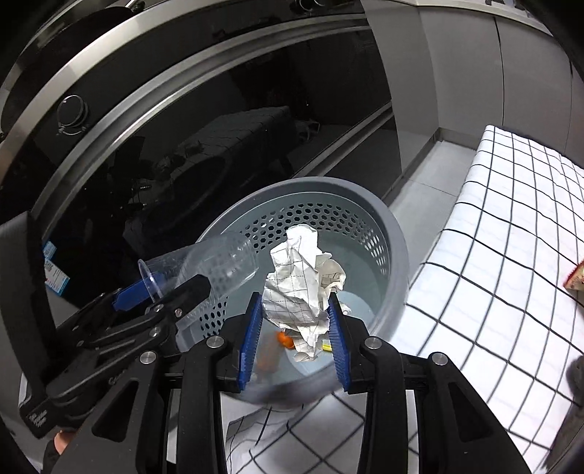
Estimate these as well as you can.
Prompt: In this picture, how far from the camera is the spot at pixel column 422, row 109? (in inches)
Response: about 26.2 in

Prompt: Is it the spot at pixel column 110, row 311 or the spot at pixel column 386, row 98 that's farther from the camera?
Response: the spot at pixel column 386, row 98

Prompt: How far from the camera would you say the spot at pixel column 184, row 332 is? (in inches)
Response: about 8.3 in

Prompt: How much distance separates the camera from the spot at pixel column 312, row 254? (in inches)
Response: about 5.0 in

